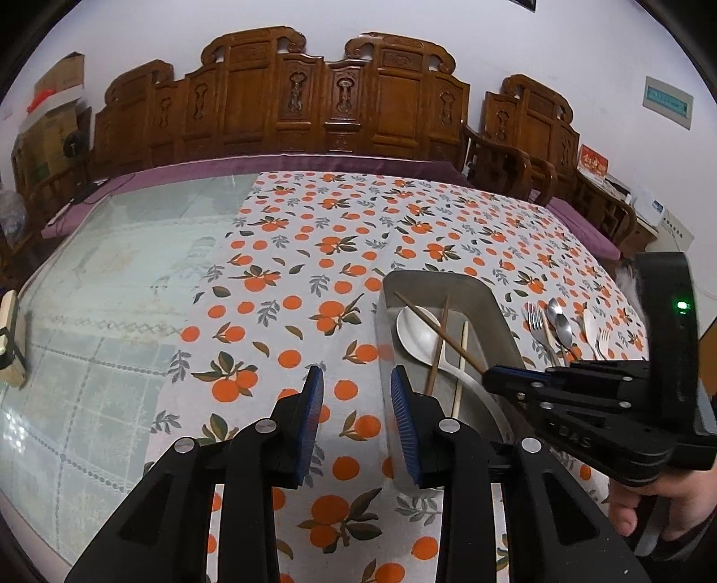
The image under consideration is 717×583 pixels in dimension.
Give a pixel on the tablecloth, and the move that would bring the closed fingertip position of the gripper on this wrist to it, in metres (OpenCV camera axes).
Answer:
(314, 251), offset (-0.061, -0.109, 0.247)

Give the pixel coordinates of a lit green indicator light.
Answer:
(682, 306)

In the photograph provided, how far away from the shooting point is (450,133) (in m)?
1.093

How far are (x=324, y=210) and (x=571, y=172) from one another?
165.3cm

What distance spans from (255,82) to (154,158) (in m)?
0.656

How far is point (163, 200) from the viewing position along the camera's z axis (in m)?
0.488

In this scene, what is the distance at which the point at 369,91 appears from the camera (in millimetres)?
978

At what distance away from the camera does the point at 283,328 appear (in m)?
0.281

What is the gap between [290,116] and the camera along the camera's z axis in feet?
3.321

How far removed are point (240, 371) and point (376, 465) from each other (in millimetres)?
149

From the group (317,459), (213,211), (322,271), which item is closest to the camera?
(317,459)

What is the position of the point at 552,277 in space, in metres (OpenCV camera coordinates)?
(0.357, -0.051, 0.414)

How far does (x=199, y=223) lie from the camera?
420 mm

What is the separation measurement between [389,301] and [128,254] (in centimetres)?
44.5

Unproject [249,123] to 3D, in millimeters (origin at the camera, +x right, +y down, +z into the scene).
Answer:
(-506, -841, 1006)

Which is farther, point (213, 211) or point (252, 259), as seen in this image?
point (213, 211)

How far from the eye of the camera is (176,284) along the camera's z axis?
0.314m

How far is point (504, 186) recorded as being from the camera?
812 mm

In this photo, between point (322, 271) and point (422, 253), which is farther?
point (422, 253)
